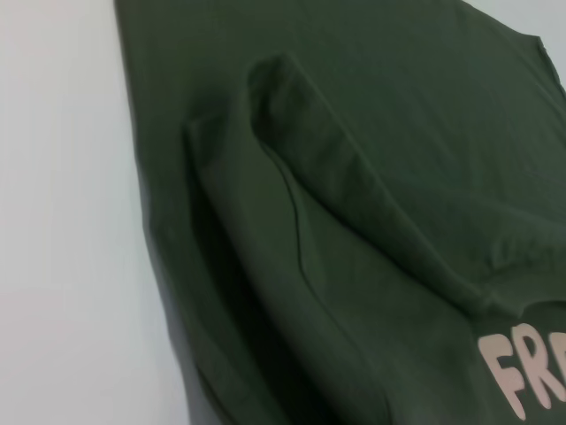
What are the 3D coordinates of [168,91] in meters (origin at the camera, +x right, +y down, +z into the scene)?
(-0.054, -0.062, 0.268)

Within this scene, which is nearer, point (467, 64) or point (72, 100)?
point (72, 100)

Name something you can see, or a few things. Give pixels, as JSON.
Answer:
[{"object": "thick rolled ridge", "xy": [354, 169]}]

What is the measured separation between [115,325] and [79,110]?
0.096 m

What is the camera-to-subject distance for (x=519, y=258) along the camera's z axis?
0.380 meters

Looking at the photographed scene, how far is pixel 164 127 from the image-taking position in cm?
25.5

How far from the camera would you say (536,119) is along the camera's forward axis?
1.729 ft

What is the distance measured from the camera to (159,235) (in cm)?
22.4

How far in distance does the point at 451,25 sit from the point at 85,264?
0.443 m

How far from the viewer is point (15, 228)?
0.194 meters

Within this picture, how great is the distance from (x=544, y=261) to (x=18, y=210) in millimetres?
353

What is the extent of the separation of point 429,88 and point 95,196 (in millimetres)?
310

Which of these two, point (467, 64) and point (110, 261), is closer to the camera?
point (110, 261)

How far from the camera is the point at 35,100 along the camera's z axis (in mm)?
223

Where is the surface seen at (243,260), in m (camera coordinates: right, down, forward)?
(-0.015, 0.020, 0.240)

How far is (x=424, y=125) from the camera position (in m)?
0.405

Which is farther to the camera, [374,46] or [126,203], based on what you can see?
[374,46]

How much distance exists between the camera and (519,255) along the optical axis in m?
0.381
